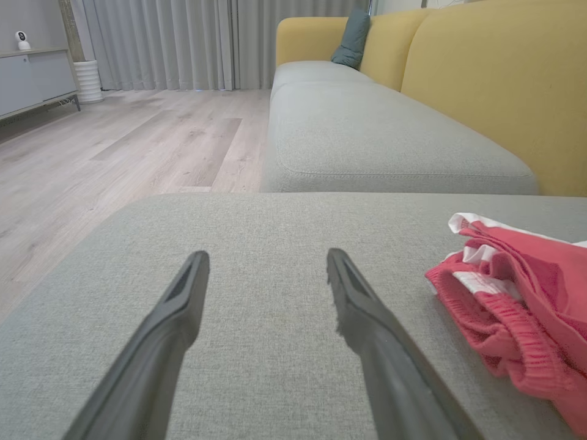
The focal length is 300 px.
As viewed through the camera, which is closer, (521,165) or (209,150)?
(521,165)

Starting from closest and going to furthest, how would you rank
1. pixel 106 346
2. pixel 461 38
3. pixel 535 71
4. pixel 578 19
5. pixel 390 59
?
1. pixel 106 346
2. pixel 578 19
3. pixel 535 71
4. pixel 461 38
5. pixel 390 59

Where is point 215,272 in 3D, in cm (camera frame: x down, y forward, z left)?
(5.0, 27.5, 7.3)

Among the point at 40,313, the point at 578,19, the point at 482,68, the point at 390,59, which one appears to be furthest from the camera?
the point at 390,59

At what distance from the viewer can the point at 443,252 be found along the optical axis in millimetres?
306

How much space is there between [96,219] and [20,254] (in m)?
0.254

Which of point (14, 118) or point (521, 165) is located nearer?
point (521, 165)

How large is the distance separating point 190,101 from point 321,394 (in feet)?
10.397

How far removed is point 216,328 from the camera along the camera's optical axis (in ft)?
0.729

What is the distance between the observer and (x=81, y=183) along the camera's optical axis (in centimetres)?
127.3

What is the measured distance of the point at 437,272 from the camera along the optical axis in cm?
22.5

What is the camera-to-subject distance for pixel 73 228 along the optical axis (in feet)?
3.185

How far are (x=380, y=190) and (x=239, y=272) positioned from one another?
0.415 metres

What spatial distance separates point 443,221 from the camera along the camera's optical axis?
36.4 cm

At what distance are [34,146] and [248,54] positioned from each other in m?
2.443

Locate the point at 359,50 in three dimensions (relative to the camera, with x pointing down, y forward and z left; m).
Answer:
(-1.194, 2.184, -0.458)

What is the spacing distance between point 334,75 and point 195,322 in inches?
73.59

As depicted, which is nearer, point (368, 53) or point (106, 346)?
point (106, 346)

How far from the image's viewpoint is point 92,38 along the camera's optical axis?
3122mm

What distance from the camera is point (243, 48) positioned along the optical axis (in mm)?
3335

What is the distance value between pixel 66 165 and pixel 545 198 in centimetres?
185.3

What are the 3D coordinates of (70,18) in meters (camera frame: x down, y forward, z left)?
(-1.871, 2.567, 2.048)

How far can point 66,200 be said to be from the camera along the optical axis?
3.746 ft
